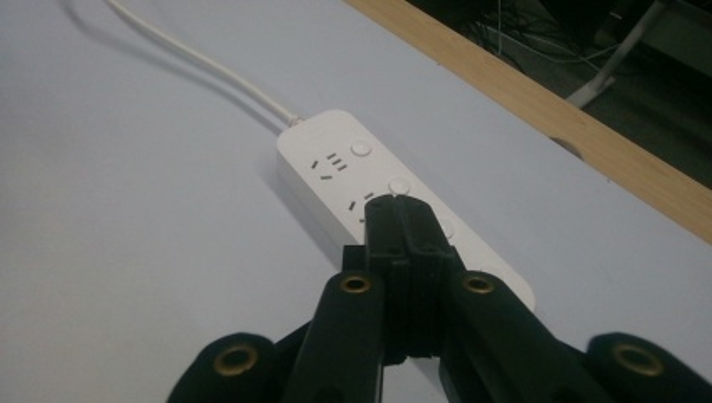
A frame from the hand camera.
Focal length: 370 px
How far is the surface at (293, 350) from me, looking through this camera? -> The camera is 6.4 cm from the surface at (293, 350).
the depth at the surface at (657, 37)? -> About 126.8 cm from the camera.
camera to the surface at (256, 160) distance pls -> About 28.9 cm from the camera.
